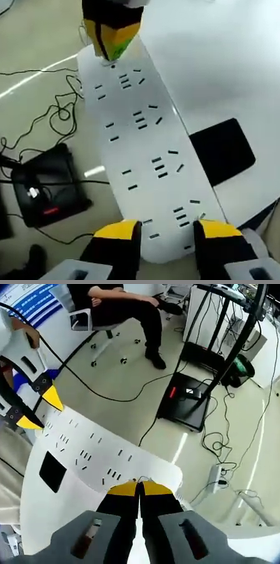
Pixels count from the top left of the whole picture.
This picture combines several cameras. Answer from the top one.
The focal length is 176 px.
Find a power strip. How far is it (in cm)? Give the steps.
Location: (141, 148)
Edge pixels: (103, 167), (185, 130)
Apparent size = √((185 − 103)² + (167 − 130)²) = 90 px
Actual size ≈ 7.2 cm
Depth = focal length × actual size / apparent size = 176 × 7.2 / 90 = 14.1 cm
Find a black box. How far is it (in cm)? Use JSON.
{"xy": [48, 185], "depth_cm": 73.4}
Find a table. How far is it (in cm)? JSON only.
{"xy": [254, 47], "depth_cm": 20.6}
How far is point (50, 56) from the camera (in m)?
1.030
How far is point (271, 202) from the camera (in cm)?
14.5
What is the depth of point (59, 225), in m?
0.744
